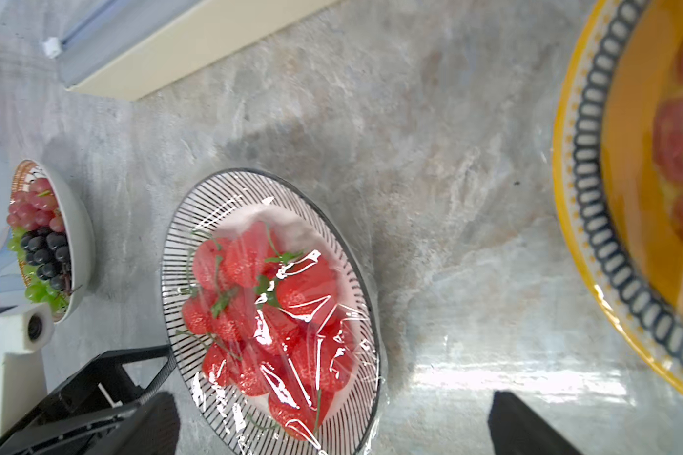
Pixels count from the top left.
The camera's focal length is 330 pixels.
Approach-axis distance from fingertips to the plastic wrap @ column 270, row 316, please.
approximately 10.5 cm
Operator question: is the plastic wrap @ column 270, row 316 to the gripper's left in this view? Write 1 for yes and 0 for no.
1
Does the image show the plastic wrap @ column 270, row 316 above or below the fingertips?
above
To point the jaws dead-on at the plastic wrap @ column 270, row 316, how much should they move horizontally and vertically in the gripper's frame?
4.7 cm left, 6.0 cm down
